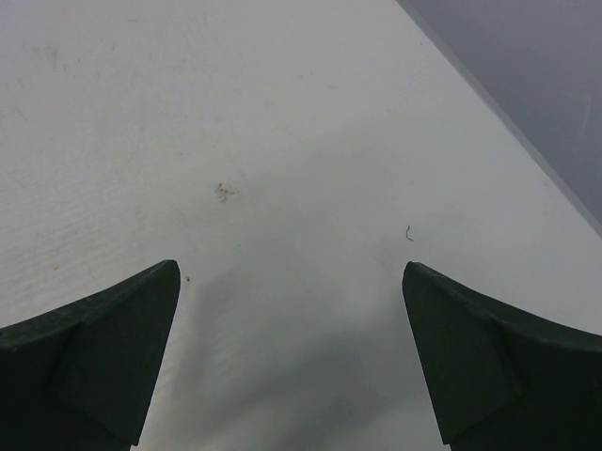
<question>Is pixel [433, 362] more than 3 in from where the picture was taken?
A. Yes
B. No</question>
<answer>A</answer>
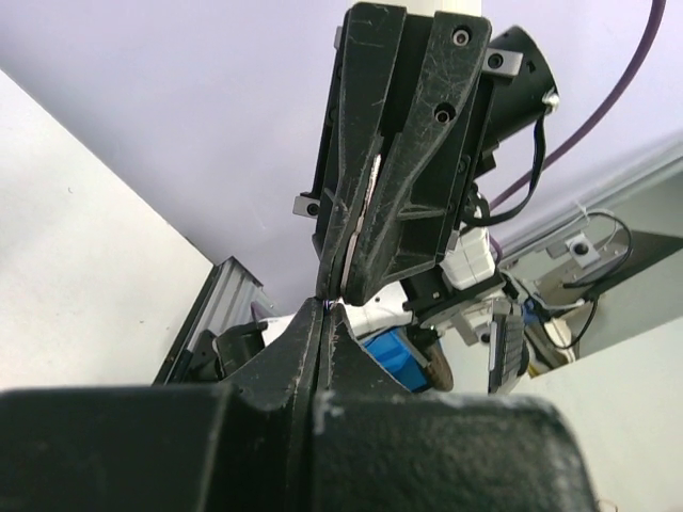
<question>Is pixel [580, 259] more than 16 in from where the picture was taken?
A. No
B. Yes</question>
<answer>B</answer>
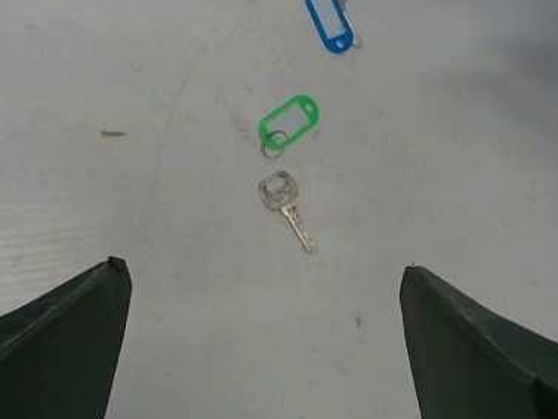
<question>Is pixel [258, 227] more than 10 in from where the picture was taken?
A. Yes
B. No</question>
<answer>A</answer>
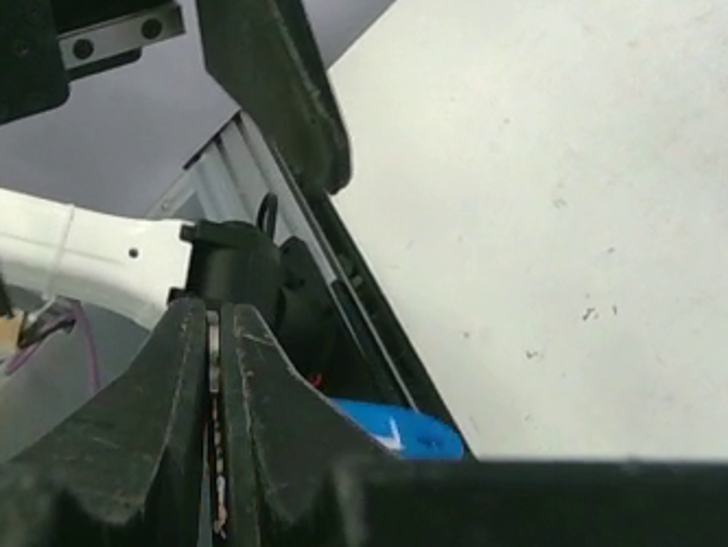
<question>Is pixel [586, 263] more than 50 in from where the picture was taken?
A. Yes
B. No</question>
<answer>B</answer>
